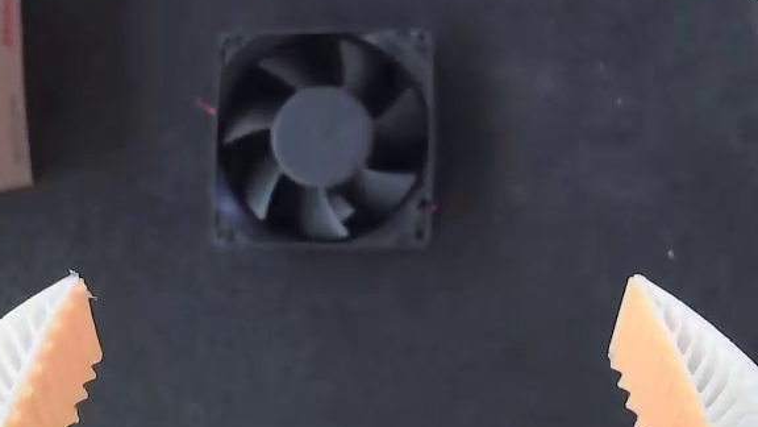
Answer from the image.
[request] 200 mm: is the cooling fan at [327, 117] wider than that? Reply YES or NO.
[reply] NO
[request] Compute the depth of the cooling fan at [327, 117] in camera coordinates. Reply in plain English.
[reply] Measured from the camera, the cooling fan at [327, 117] is 297 mm away.
